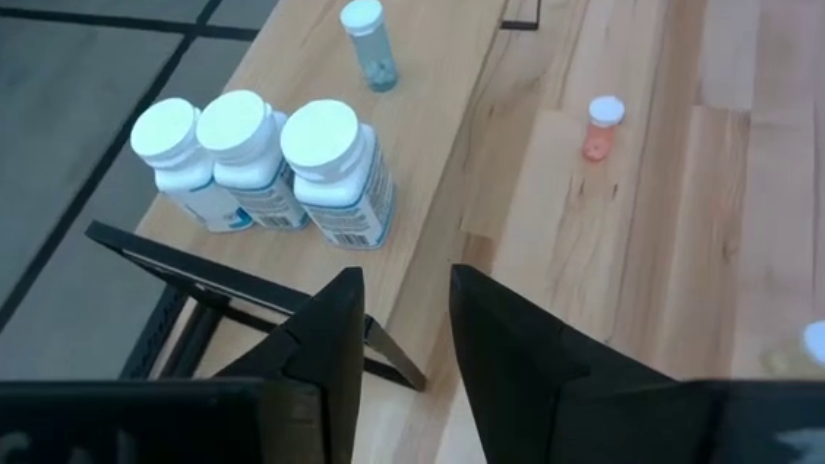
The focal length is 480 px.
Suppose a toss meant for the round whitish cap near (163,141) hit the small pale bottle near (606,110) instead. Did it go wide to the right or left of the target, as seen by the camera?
right
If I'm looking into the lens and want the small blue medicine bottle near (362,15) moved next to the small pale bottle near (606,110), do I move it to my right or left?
left
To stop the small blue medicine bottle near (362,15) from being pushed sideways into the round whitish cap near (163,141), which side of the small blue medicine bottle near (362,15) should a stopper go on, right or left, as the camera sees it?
left
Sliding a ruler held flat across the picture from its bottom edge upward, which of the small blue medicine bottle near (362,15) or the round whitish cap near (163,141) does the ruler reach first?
the round whitish cap
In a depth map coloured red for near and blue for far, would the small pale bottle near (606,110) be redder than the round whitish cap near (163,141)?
no
